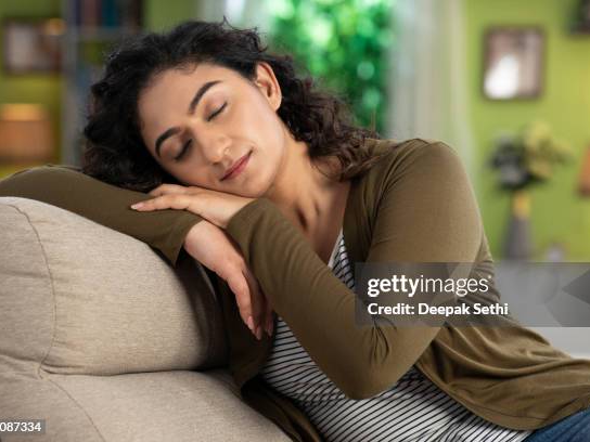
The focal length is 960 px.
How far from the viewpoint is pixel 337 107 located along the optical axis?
183 centimetres

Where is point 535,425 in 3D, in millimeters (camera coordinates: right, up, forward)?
(366, -312, 1458)

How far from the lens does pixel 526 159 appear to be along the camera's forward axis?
5.45m

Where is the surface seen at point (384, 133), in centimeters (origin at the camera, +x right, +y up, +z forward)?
(53, 51, 563)

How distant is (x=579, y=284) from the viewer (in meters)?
2.14

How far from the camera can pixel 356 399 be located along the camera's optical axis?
1390mm

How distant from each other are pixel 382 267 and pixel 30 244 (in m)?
0.50

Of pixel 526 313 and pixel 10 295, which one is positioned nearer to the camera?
pixel 10 295

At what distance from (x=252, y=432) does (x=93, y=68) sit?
485 cm

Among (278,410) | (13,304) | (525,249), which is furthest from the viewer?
(525,249)

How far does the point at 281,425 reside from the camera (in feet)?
5.17

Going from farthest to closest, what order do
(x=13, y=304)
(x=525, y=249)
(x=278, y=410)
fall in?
1. (x=525, y=249)
2. (x=278, y=410)
3. (x=13, y=304)

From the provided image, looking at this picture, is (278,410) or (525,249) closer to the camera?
(278,410)

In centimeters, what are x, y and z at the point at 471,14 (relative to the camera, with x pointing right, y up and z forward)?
(110, 129, 598)

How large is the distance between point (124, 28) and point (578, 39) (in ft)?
9.33

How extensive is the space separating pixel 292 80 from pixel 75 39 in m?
4.54

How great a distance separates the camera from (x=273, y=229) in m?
1.44

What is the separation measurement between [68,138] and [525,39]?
9.56ft

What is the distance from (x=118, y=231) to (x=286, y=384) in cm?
38

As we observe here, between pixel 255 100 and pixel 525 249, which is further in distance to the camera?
pixel 525 249

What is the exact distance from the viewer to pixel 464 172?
1501 mm

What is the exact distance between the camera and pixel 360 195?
154 centimetres

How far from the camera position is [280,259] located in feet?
4.62
